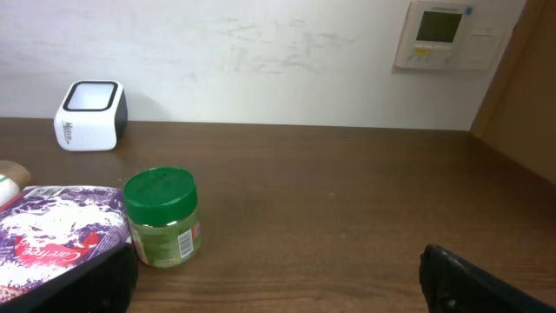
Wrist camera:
How far away along the pointing direction is the purple-and-white packet @ <62, 222> from the gripper fingertips?

128 mm

gap between jaw tips and the green-capped jar @ <161, 189>?

202 mm

Can you confirm the purple-and-white packet @ <62, 222> lies to the right of the end effector?

No

